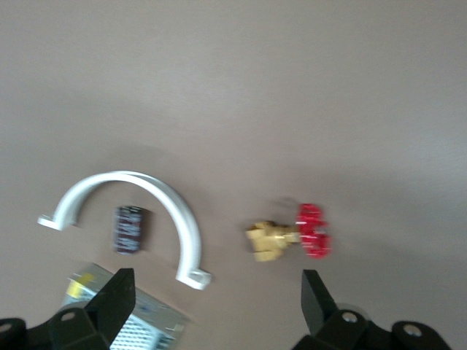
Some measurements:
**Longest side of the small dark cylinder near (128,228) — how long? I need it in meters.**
Roughly 0.050 m

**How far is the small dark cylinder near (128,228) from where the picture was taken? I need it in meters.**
Roughly 0.297 m

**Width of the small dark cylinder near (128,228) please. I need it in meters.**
Roughly 0.028 m

